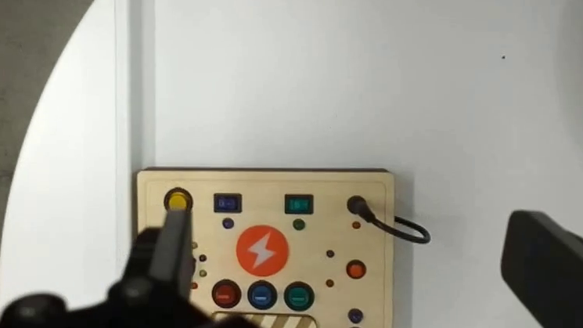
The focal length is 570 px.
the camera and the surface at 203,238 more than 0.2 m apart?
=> Yes
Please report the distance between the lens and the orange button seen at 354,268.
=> ~0.442 m
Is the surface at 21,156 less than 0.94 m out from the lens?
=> Yes
